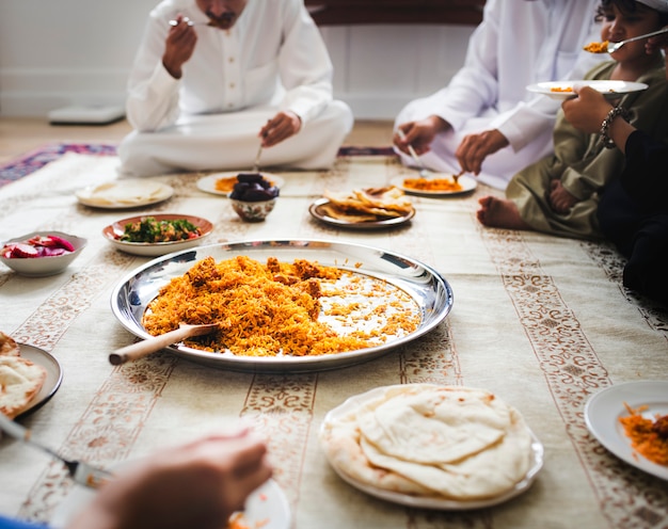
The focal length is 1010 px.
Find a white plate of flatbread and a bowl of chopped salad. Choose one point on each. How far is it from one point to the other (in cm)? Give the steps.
White plate of flatbread: pixel (432, 446), depth ≈ 125.3 cm
Bowl of chopped salad: pixel (157, 234), depth ≈ 202.4 cm
Gap across the image ≈ 55.8 cm
Depth gap = 202.4 − 125.3 = 77.1 cm
Straight-line distance = √(gap across the image² + depth gap²) = √(55.8² + 77.1²) = 95.2 cm
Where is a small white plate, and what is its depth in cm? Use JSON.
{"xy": [429, 500], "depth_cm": 120.3}
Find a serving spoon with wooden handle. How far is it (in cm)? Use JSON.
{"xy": [159, 342], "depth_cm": 141.2}
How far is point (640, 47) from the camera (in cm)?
207.9
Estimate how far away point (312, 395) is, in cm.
146.3
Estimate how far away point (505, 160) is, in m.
2.764
